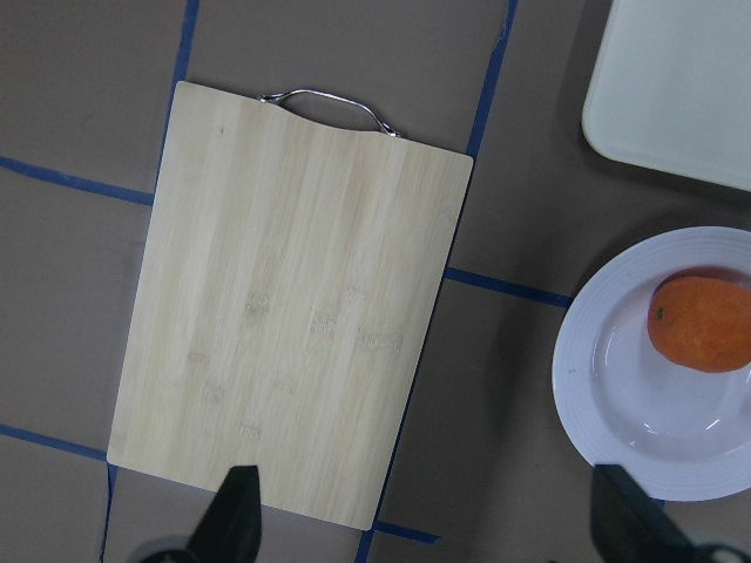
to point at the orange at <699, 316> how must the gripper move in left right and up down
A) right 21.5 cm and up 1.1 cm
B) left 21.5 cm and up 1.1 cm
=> A
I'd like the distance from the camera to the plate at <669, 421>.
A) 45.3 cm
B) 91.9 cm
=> A
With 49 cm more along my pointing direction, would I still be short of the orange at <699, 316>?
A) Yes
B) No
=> B
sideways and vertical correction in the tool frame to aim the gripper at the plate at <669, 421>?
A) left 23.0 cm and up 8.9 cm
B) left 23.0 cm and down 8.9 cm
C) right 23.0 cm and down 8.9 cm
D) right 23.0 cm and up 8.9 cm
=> C
